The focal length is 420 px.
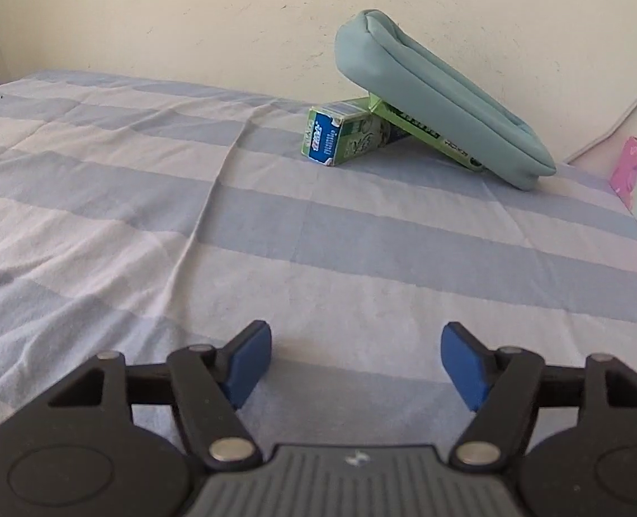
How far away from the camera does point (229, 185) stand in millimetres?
254

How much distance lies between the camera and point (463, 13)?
0.364m

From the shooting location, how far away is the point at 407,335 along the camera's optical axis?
176 millimetres

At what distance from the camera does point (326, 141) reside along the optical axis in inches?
11.47

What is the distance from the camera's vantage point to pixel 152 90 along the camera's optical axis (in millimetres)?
396

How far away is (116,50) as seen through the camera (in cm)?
42.2

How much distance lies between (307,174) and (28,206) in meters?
0.186

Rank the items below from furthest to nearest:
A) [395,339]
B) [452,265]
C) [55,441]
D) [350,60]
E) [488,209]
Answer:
[488,209] > [350,60] > [452,265] > [395,339] > [55,441]

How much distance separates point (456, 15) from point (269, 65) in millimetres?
210

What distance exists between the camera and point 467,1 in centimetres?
35.6

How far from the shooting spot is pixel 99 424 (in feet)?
0.215

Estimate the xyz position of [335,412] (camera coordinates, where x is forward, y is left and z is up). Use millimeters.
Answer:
(140, -5, -54)

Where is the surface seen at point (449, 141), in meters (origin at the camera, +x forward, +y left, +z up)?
(0.321, -0.107, 0.095)

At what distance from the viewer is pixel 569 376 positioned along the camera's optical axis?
0.277 feet

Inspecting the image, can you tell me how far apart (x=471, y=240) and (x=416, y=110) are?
0.099 meters

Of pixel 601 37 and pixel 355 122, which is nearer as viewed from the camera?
pixel 355 122

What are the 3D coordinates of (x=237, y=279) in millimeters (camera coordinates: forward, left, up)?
(189, 37, -10)

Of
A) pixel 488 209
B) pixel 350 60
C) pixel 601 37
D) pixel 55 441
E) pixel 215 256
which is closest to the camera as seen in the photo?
pixel 55 441

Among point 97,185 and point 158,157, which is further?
point 158,157

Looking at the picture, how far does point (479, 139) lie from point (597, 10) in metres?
0.272

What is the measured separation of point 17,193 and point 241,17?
30.4 centimetres

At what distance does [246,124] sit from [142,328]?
0.233m

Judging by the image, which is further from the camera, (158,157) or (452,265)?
(158,157)
